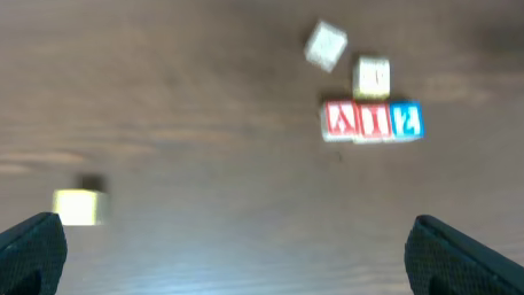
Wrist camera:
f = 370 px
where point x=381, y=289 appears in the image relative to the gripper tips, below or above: below
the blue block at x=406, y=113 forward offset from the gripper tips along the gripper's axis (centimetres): 24.3
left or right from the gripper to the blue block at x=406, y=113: right
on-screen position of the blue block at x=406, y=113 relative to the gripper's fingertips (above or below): above
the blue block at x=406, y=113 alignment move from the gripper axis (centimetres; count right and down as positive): (16.6, 9.3)
